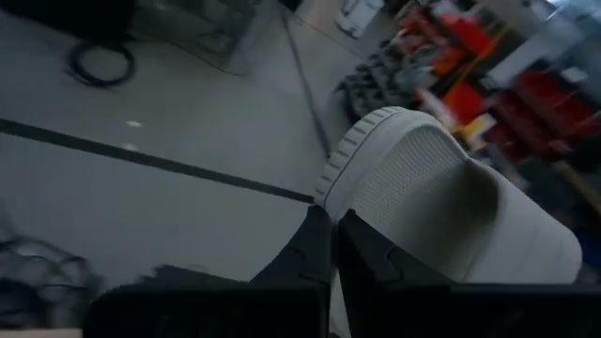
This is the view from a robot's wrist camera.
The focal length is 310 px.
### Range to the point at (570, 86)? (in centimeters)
About 410.9cm from the camera.

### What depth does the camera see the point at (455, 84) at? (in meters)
About 2.995m.

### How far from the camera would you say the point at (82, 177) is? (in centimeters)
Roughly 133.7cm.

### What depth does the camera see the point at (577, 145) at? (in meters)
Maybe 3.974m.

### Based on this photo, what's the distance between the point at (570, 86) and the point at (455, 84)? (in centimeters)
Straight line: 243.1cm.

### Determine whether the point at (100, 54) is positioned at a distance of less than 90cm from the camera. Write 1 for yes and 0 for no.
0

